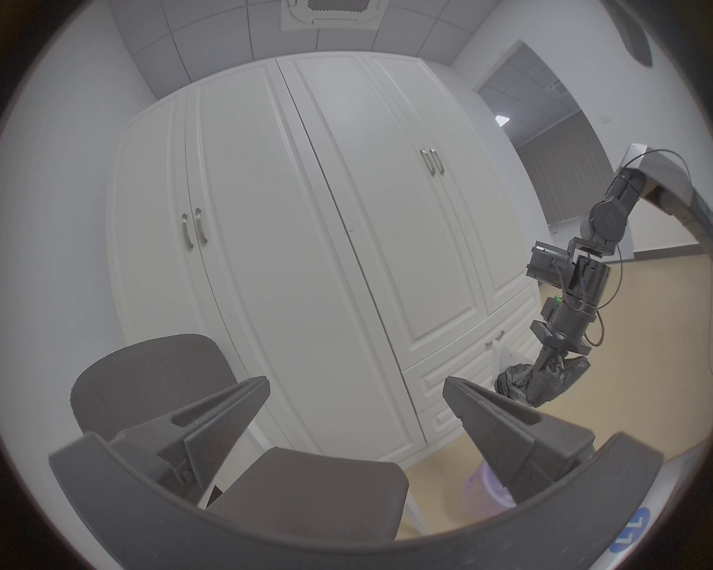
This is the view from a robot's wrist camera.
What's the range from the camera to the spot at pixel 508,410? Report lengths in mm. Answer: 47
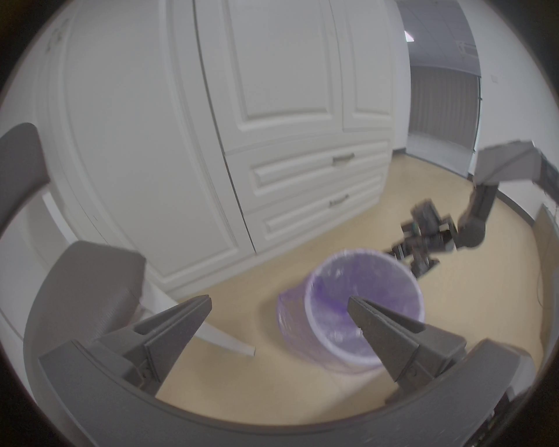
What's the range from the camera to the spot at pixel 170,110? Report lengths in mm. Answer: 222
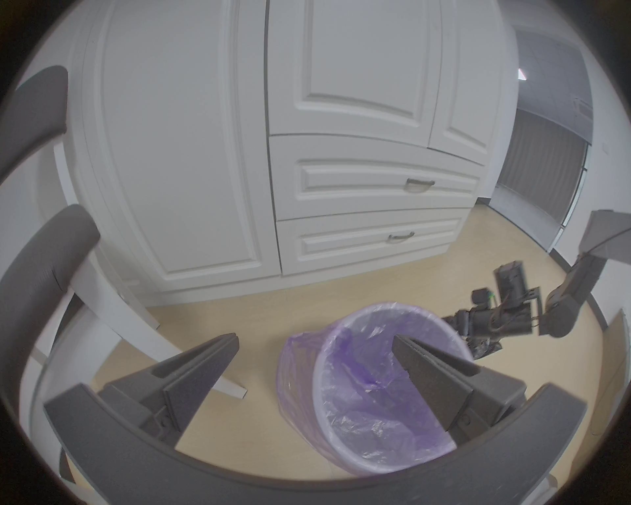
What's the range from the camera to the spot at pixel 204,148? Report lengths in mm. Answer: 247
